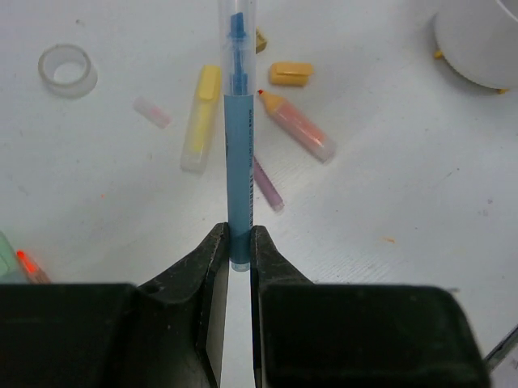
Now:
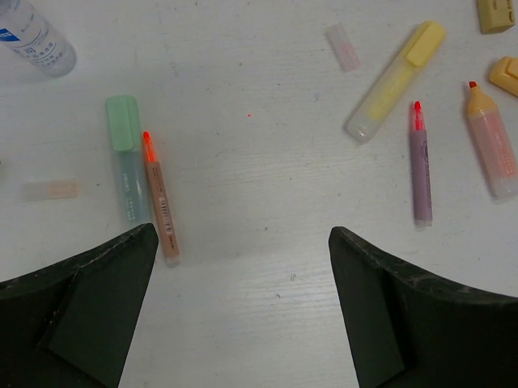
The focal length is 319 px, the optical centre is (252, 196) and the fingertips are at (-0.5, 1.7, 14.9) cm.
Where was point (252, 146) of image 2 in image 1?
[115, 219]
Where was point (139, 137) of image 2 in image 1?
[13, 257]
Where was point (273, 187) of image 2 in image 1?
[149, 241]
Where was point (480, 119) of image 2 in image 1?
[276, 113]
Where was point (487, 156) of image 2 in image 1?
[299, 135]
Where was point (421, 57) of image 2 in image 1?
[210, 92]
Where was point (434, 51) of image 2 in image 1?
[218, 83]
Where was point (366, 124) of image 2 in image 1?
[196, 157]
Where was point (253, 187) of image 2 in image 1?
[132, 250]
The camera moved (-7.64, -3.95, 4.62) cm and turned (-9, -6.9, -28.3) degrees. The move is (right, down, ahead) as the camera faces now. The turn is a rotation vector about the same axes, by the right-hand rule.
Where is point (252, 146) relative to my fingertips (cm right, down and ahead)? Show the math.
Same point in image 1: (115, 219)
Lens distortion: small
Without the rotation = (115, 219) rotated by (9, 6.9, 28.3) degrees = (173, 114)
Shift in x = 173 - 252 = -79 px
Pixels from centre = 173 - 252 = -79 px
Depth = (focal length * move right - pixels from centre * move ahead) / shift = (319 * (-7.64) - (-79) * 4.62) / (-79) = (-2437.16 - (-364.98)) / (-79) = -2072.18 / (-79) = 26.2 cm
Right of the camera = (x - centre x) * depth / focal length = (252 - 252) * 26.2 / 319 = 0.0 cm
Down from the camera = (y - centre y) * depth / focal length = (146 - 196) * 26.2 / 319 = -4.1 cm
From the fingertips = (right, down, depth) - fingertips = (0.0, -4.1, 26.2) - (-0.5, 1.7, 14.9) = (0.5, -5.8, 11.3) cm
Would the fingertips close on that exact spot? no
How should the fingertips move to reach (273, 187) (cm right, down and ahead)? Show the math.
Same point in image 1: (149, 241)
Lens distortion: small
Without the rotation = (149, 241) rotated by (9, 6.9, 28.3) degrees = (192, 149)
Shift in x = 192 - 273 = -81 px
Pixels from centre = 192 - 252 = -60 px
Depth = (focal length * move right - pixels from centre * move ahead) / shift = (319 * (-7.64) - (-60) * 4.62) / (-81) = (-2437.16 - (-277.2)) / (-81) = -2159.96 / (-81) = 26.7 cm
Right of the camera = (x - centre x) * depth / focal length = (273 - 252) * 26.7 / 319 = 1.8 cm
Down from the camera = (y - centre y) * depth / focal length = (187 - 196) * 26.7 / 319 = -0.8 cm
From the fingertips = (right, down, depth) - fingertips = (1.8, -0.8, 26.7) - (-0.5, 1.7, 14.9) = (2.3, -2.5, 11.8) cm
Would the fingertips close on that exact spot? no
